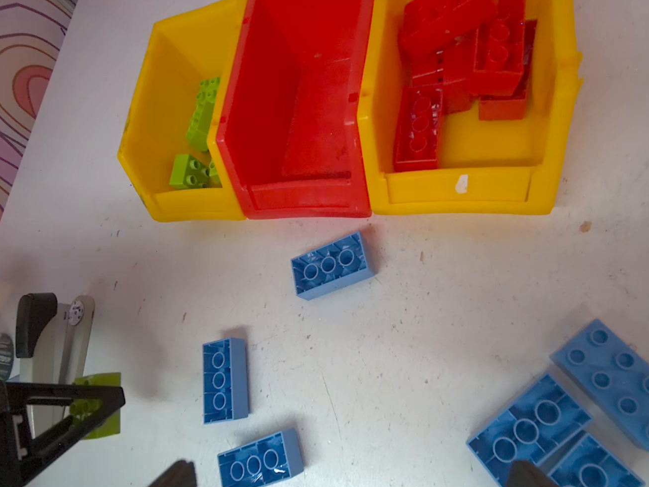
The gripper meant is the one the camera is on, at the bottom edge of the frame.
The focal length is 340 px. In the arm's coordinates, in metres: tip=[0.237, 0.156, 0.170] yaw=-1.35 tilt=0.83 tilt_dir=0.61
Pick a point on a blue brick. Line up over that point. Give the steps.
Blue brick: at (631, 392)
Going straight down, the gripper lands at: (431, 426)
Error right in the picture ~ 0.112 m
Error up in the picture ~ 0.021 m
Picture right, in the arm's axes = (cos(yaw), sin(yaw)) = (cos(-1.35), sin(-1.35)) = (0.219, -0.976)
Picture up, in the arm's axes = (-sin(yaw), cos(yaw)) = (0.976, 0.219)
Move = error right * picture right + error up * picture up = 0.112 * (0.219, -0.976) + 0.021 * (0.976, 0.219) = (0.045, -0.105) m
Target = tip + move = (0.237, 0.156) + (0.045, -0.105) = (0.282, 0.051) m
Distance to move = sqrt(0.045**2 + (-0.105)**2) = 0.114 m
Lined up already (within 0.02 m)? 0.114 >= 0.02, so no
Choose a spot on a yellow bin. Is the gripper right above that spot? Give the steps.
Yellow bin: at (507, 155)
Going straight down, the gripper lands at: (431, 426)
Error right in the picture ~ 0.073 m
Error up in the picture ~ 0.183 m
Picture right, in the arm's axes = (cos(yaw), sin(yaw)) = (cos(-1.35), sin(-1.35)) = (0.219, -0.976)
Picture up, in the arm's axes = (-sin(yaw), cos(yaw)) = (0.976, 0.219)
Move = error right * picture right + error up * picture up = 0.073 * (0.219, -0.976) + 0.183 * (0.976, 0.219) = (0.195, -0.031) m
Target = tip + move = (0.237, 0.156) + (0.195, -0.031) = (0.432, 0.125) m
Distance to move = sqrt(0.195**2 + (-0.031)**2) = 0.197 m
Lined up (within 0.02 m)? 0.197 >= 0.02, so no
